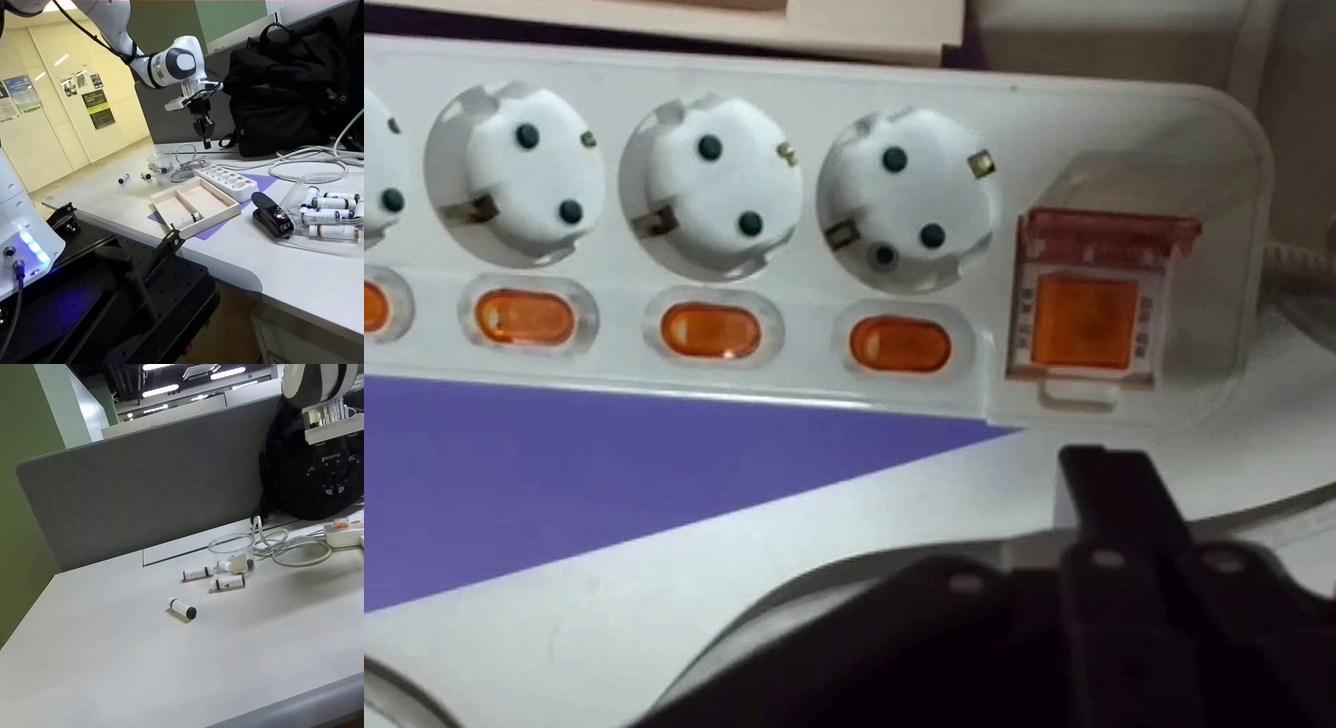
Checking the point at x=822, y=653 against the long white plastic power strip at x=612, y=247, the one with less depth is the point at x=822, y=653.
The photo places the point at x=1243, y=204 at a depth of 0.210 m.
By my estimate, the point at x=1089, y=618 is 0.108 m from the camera.
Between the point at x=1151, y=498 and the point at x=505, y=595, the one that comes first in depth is the point at x=1151, y=498.
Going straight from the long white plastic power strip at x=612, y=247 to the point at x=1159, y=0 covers 0.139 m.
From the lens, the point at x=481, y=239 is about 0.239 m away.
